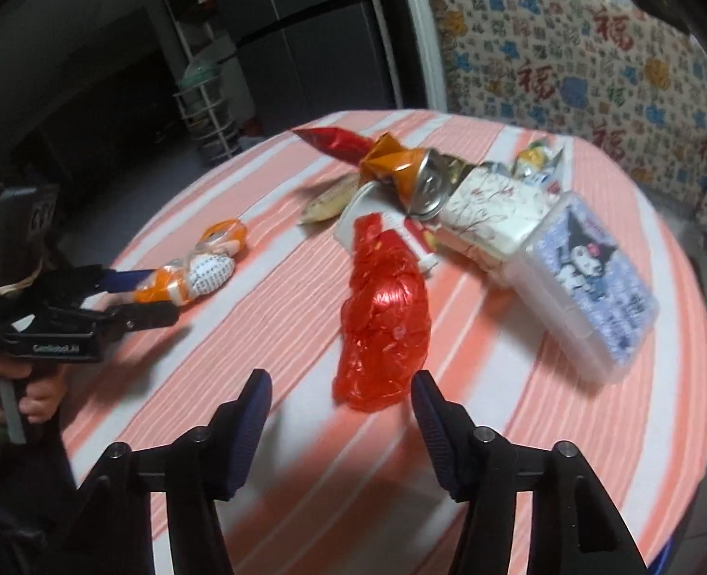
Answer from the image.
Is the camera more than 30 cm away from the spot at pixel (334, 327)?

nope

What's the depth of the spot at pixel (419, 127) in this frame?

roughly 36.7 cm

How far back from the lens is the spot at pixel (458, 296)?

roughly 17.3 cm

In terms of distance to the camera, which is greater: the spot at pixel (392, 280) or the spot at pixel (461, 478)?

the spot at pixel (392, 280)

